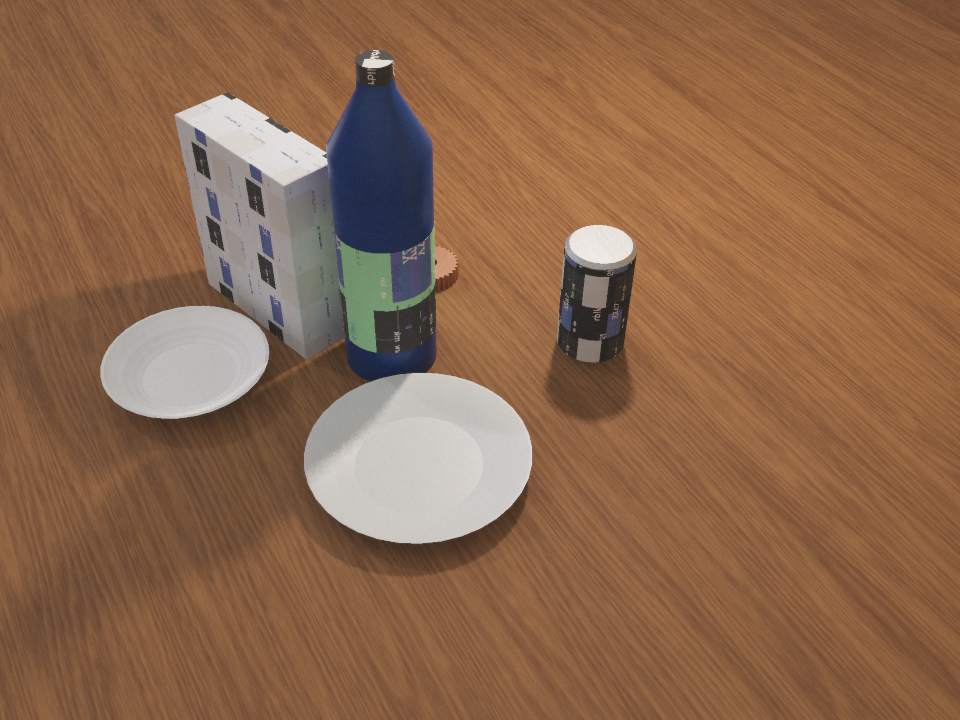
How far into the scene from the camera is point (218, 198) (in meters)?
1.00

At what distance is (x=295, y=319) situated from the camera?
39.70 inches

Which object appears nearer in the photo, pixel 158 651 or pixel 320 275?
pixel 158 651

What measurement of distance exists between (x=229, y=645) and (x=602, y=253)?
45.9 cm

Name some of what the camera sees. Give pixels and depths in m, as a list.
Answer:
- can [595,293]: 0.973 m
- box [264,220]: 0.955 m

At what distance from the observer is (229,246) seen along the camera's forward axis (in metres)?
1.03

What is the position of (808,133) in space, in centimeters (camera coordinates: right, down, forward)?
(41.5, -28.6, 135.3)

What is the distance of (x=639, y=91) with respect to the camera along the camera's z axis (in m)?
1.43

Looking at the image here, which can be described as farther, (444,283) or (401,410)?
(444,283)

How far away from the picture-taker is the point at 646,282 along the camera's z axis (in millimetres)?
1130

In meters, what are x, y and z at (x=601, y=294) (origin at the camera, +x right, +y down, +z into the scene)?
(0.110, -0.060, 0.973)

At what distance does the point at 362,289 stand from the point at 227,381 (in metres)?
0.17

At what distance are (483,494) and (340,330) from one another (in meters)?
0.25

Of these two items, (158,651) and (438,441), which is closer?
(158,651)

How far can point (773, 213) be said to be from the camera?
122.4 cm

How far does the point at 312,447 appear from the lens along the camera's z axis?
0.93 metres

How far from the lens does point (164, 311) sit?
104.9 cm

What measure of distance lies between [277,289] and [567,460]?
1.031 ft
